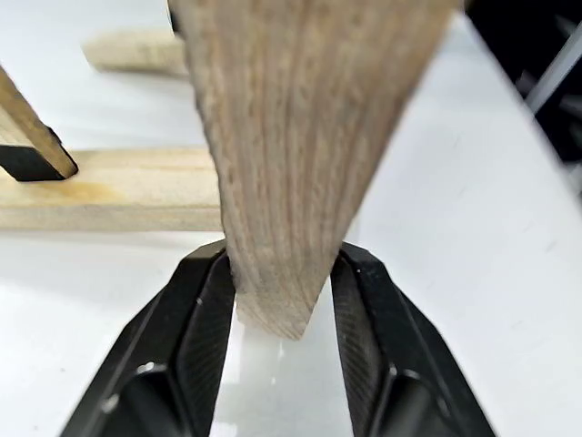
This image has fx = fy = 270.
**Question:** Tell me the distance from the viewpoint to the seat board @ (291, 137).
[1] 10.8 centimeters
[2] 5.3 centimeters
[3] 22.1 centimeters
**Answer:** [2]

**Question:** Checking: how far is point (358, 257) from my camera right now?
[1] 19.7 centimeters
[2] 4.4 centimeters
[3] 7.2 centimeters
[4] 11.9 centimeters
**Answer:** [3]

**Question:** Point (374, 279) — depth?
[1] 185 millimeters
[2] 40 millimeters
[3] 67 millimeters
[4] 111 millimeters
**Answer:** [3]

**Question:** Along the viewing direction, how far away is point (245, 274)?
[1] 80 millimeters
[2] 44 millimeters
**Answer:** [1]

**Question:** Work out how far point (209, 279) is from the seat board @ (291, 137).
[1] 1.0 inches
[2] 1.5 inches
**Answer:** [2]

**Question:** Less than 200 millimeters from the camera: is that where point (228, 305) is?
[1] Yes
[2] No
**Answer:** [1]

